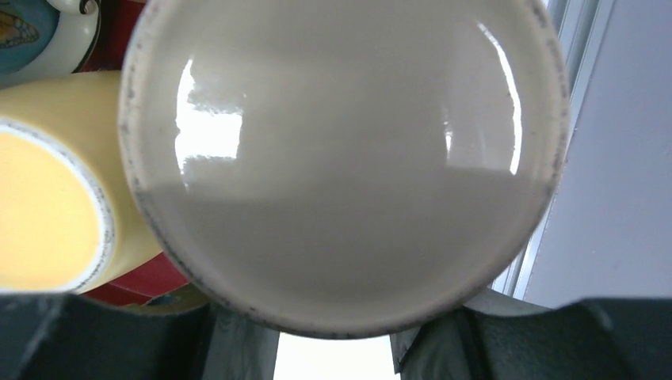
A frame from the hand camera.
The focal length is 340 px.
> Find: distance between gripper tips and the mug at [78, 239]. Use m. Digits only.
0.090
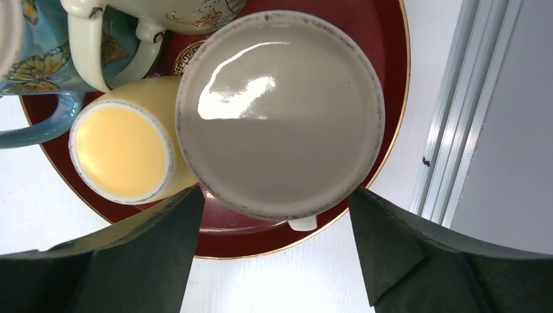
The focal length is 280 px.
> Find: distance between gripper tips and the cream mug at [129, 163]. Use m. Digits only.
0.078
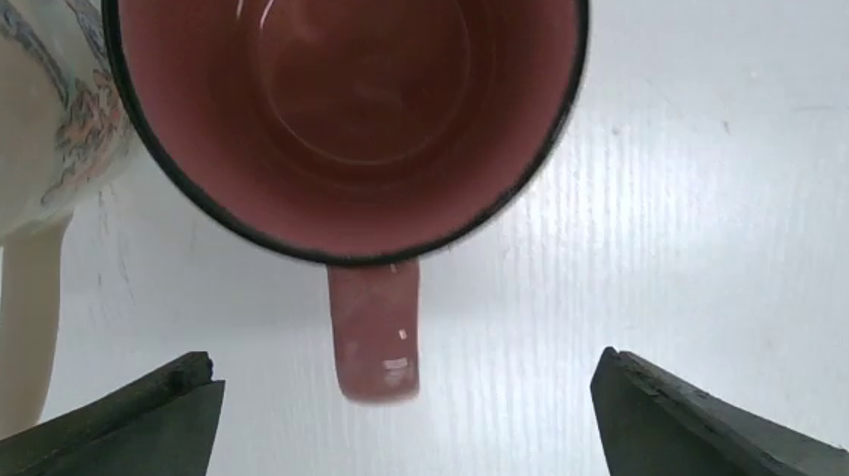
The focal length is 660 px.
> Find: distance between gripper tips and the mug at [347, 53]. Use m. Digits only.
0.126
